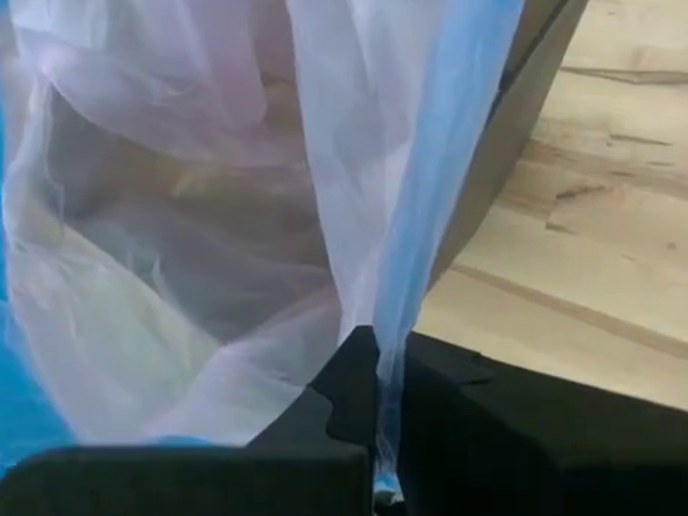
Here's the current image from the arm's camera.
Estimate the distance from the camera to the spot at (672, 61).
31.2 cm
Please tell me the depth of the spot at (58, 363) as seen from the camera.
18.9 cm
Tell me the distance from the viewpoint to the spot at (575, 76).
33.5 cm
